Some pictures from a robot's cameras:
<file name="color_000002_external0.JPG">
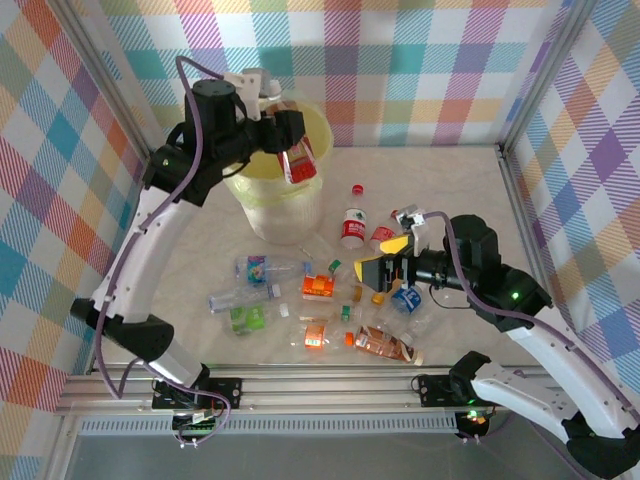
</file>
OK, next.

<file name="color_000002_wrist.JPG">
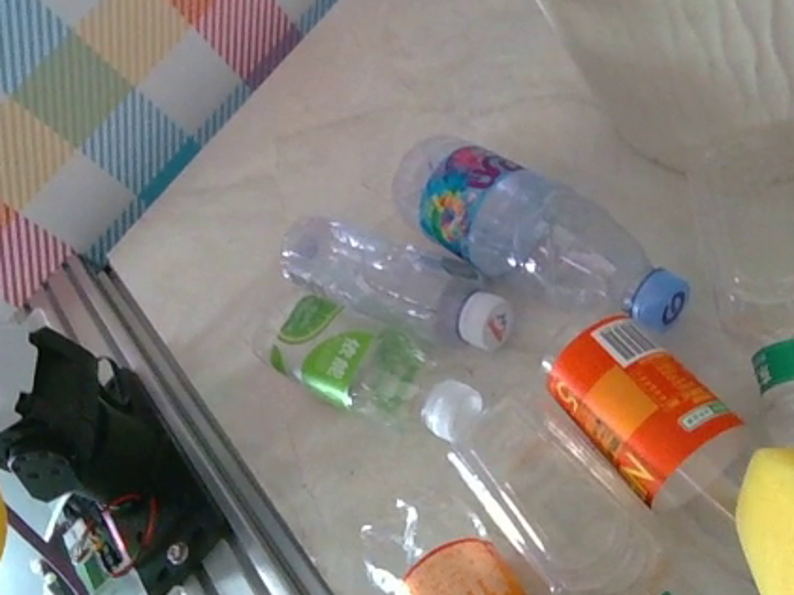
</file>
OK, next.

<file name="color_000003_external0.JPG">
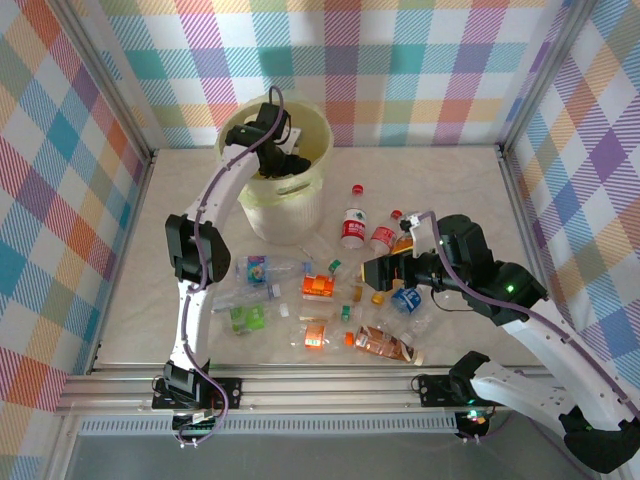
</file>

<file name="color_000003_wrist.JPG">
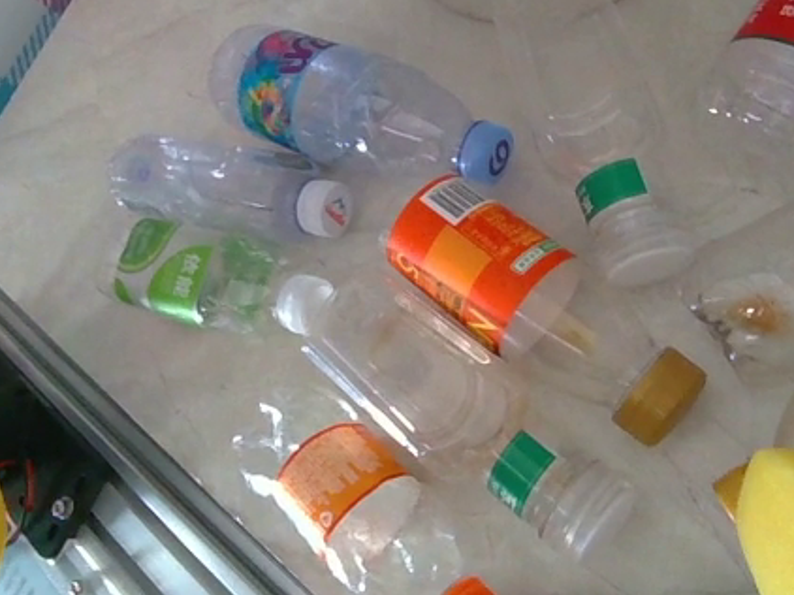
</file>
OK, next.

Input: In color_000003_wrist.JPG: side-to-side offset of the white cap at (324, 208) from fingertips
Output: left 2.1 cm
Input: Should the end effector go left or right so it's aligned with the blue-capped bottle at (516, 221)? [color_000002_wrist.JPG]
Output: right
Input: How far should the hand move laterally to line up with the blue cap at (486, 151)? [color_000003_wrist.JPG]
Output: right 6.3 cm
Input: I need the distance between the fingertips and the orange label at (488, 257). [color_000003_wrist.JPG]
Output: 24.7 cm
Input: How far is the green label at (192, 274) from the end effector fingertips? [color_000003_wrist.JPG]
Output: 34.4 cm
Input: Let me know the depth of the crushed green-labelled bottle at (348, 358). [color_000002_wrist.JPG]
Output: 44.6 cm
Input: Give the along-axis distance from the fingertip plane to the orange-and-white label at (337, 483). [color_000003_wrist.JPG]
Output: 17.9 cm
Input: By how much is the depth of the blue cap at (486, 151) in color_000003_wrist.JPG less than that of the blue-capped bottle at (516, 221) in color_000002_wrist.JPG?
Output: 6.0 cm
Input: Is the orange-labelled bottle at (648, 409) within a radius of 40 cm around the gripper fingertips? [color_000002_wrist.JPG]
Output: yes
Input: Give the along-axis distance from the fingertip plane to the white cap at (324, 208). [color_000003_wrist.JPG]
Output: 30.6 cm
